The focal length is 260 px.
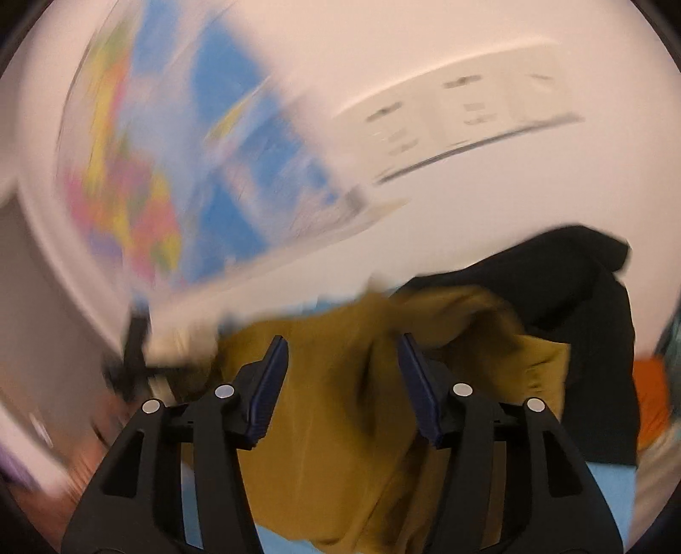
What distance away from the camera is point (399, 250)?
31.1 centimetres

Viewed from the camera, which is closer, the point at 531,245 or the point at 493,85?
the point at 493,85

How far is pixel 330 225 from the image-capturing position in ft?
1.04

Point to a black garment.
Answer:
[566,290]

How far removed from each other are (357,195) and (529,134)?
203 mm

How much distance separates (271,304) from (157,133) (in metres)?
0.35

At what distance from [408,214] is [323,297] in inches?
7.27

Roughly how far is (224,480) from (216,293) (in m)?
0.48

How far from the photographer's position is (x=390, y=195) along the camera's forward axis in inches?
10.71

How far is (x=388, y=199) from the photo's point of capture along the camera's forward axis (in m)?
0.28

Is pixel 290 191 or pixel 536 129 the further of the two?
pixel 290 191

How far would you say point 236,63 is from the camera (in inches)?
8.11

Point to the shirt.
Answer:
(341,448)

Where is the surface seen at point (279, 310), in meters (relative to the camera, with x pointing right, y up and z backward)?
(-0.106, -0.063, -0.446)

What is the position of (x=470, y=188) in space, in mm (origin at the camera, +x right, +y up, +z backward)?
(134, 89, -235)

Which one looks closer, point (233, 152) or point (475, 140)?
point (475, 140)

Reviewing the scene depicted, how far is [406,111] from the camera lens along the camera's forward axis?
0.21 meters

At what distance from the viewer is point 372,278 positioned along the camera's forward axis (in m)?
0.35

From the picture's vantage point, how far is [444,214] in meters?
0.27
